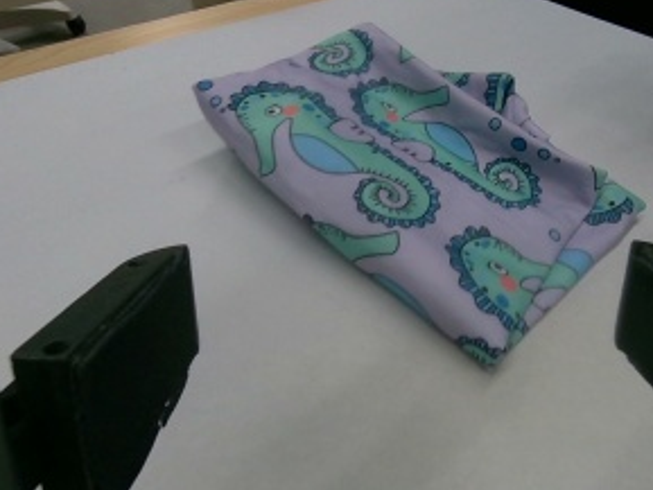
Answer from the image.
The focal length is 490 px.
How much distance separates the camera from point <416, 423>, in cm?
~17.8 cm
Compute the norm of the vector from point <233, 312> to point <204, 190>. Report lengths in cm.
~8.6 cm
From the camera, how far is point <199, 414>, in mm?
~182 mm
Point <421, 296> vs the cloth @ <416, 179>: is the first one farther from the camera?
No
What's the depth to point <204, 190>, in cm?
~27.0 cm
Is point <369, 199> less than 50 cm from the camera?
Yes
